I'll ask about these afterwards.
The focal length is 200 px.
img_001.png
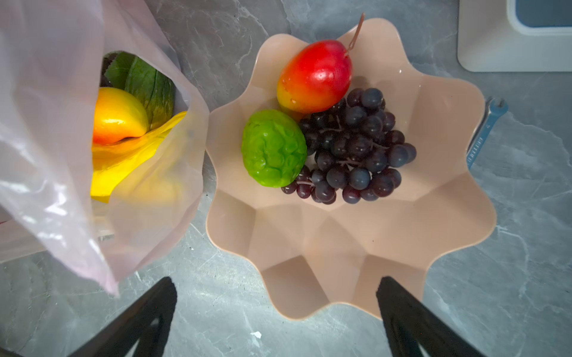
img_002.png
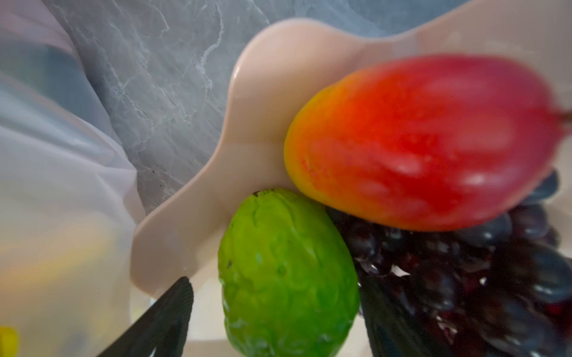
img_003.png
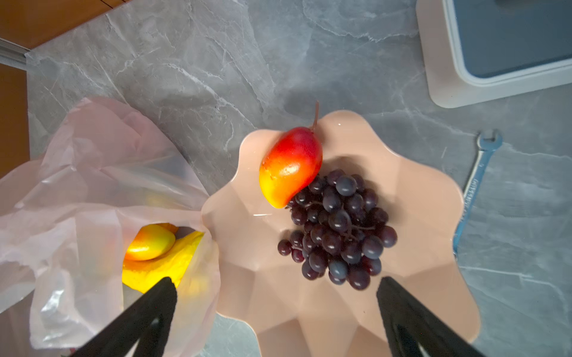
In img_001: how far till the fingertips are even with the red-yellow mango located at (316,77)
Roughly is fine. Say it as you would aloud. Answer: Eleven centimetres
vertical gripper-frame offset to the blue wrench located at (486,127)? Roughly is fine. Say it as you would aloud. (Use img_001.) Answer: Three centimetres up
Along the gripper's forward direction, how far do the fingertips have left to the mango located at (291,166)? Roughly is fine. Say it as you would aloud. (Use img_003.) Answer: Ten centimetres
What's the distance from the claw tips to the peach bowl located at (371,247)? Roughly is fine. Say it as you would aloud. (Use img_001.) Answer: Fifteen centimetres
